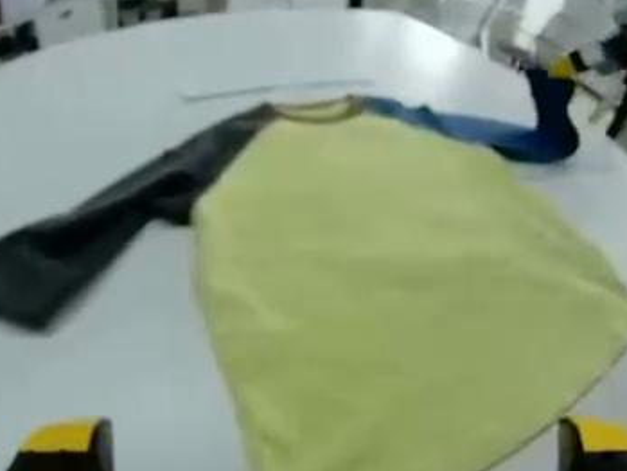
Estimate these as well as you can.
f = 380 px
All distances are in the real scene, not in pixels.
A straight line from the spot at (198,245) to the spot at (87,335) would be 10.8 cm long.
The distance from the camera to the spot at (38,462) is 6.6 cm.
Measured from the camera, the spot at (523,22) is 310.9 cm away.
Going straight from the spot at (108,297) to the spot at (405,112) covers 40.1 cm.
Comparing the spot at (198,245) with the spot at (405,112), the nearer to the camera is the spot at (198,245).
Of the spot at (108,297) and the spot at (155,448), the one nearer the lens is the spot at (155,448).
